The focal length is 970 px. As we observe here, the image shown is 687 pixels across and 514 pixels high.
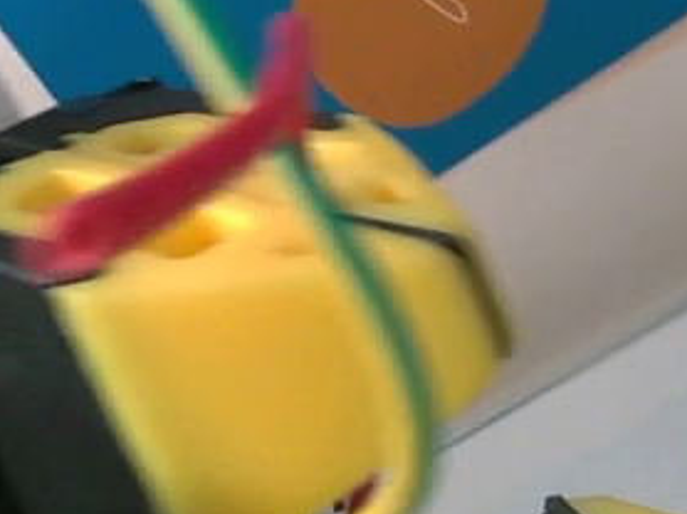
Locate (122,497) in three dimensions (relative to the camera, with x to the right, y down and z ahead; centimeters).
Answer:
(-2.4, 2.6, 10.3)

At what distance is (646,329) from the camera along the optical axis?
0.646m

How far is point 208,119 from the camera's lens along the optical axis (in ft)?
0.437

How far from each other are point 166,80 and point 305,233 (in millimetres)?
526

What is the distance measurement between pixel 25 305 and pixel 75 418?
0.044 feet

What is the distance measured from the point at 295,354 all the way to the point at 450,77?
55.5 centimetres

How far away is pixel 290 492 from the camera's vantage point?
0.314 feet

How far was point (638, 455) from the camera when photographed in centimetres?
55.6

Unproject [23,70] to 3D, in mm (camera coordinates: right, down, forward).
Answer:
(-200, -117, 582)

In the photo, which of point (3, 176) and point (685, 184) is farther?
point (685, 184)

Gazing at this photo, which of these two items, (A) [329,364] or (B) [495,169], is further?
(B) [495,169]

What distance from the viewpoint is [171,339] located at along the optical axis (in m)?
0.092

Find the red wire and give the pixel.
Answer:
[171, 181]

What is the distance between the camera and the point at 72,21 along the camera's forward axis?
0.576 meters

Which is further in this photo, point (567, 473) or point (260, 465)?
point (567, 473)

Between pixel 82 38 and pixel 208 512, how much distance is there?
0.532 meters

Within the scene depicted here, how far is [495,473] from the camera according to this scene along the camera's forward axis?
1.981 ft

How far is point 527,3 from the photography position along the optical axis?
61.9 centimetres
